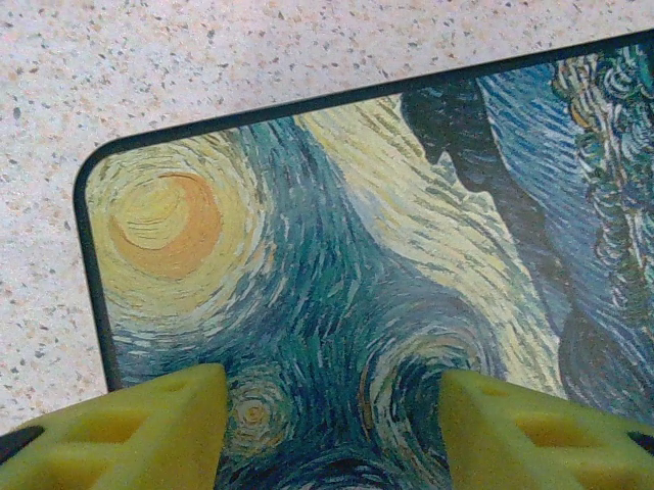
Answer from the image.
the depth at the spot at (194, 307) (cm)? 9.9 centimetres
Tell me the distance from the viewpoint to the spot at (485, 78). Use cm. 10.4 centimetres
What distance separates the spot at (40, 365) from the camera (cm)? 17.3 centimetres
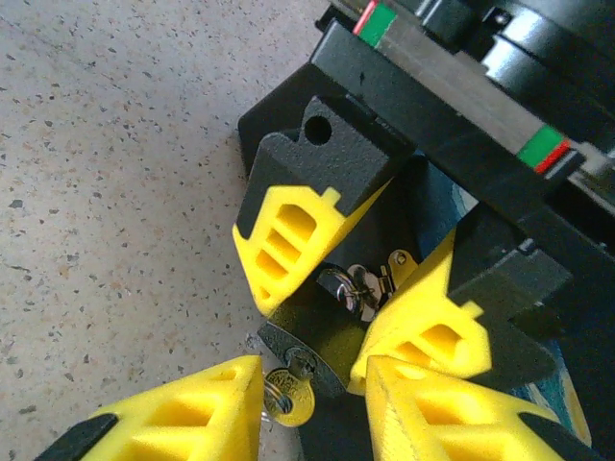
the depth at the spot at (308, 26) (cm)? 33.3 centimetres
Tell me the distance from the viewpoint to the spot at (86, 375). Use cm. 13.8 centimetres
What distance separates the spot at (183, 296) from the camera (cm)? 17.3 centimetres
